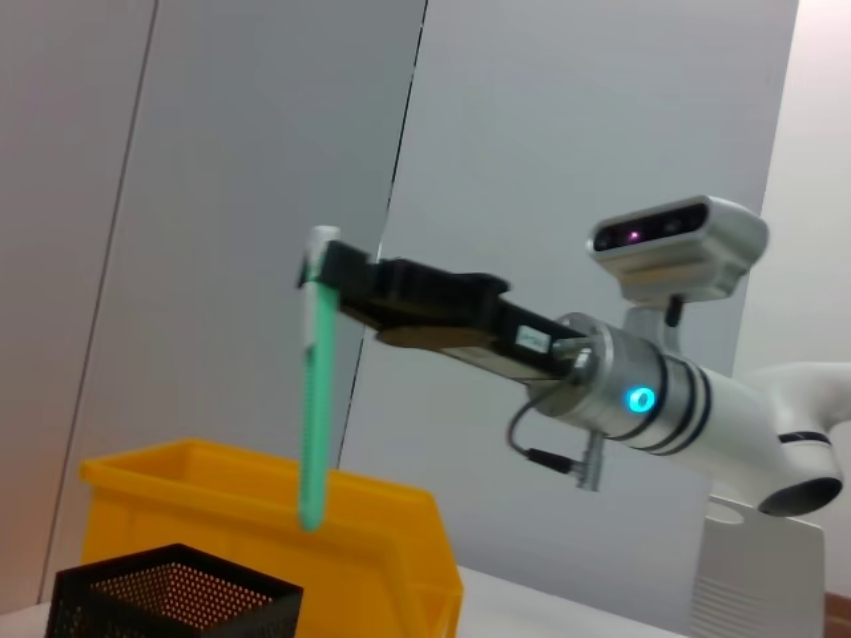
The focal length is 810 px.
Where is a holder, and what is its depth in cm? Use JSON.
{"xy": [172, 598], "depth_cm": 37.9}
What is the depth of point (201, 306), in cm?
66.2
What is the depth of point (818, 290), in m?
2.418
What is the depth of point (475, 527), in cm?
91.1
